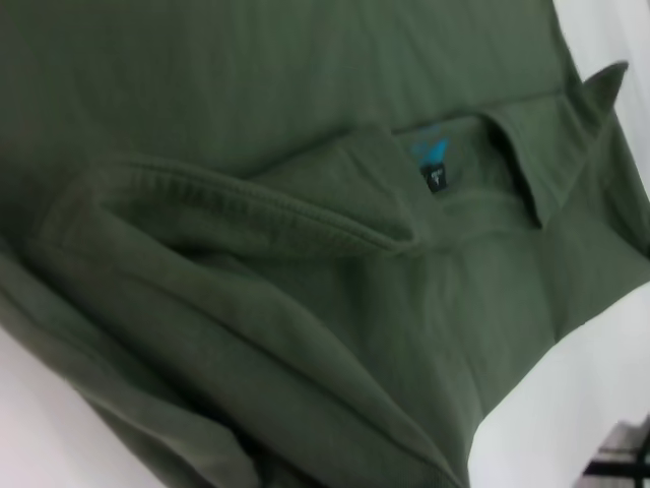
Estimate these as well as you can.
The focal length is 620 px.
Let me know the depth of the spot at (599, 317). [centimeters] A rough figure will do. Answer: approx. 47 centimeters
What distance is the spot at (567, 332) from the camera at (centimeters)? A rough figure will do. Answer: approx. 42 centimeters
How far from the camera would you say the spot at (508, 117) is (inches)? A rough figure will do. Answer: approx. 16 inches
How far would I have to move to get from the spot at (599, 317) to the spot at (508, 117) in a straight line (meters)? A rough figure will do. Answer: approx. 0.18 meters
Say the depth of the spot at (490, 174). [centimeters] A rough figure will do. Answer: approx. 39 centimeters
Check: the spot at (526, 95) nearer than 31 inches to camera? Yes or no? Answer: yes
